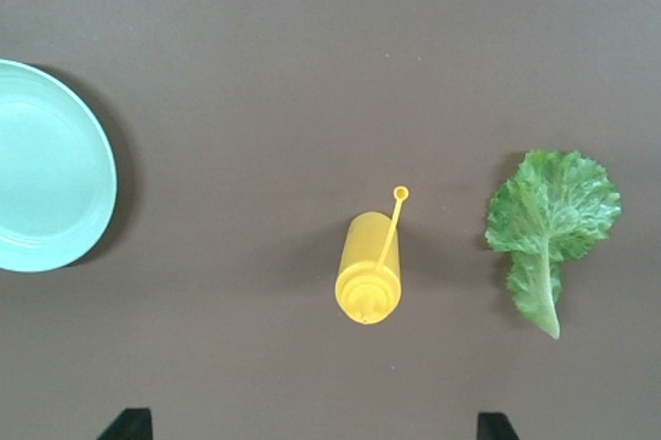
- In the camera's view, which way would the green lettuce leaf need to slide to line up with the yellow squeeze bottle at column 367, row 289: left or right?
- left
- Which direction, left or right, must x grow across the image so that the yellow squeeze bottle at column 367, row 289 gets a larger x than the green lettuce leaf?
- left
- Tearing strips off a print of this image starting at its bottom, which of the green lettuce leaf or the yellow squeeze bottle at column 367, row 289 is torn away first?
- the yellow squeeze bottle
